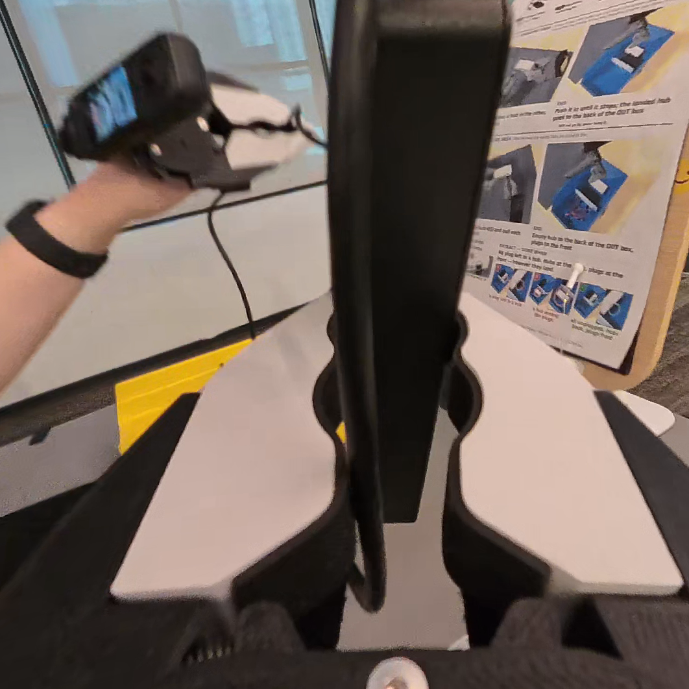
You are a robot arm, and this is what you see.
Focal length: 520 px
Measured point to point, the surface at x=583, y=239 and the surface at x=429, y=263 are 41.9 centimetres apart.
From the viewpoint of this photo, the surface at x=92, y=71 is 273.9 centimetres away.
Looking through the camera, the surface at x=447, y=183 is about 8.1 centimetres away.
